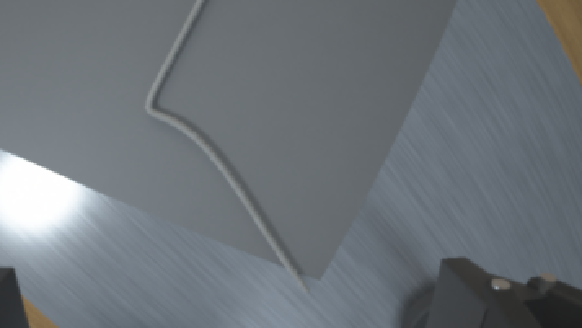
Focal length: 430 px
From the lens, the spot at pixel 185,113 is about 35 centimetres away.
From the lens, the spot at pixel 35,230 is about 36 centimetres away.
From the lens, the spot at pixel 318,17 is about 34 centimetres away.
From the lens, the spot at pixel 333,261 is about 40 centimetres away.
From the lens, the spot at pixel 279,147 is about 36 centimetres away.
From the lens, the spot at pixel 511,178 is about 39 centimetres away.
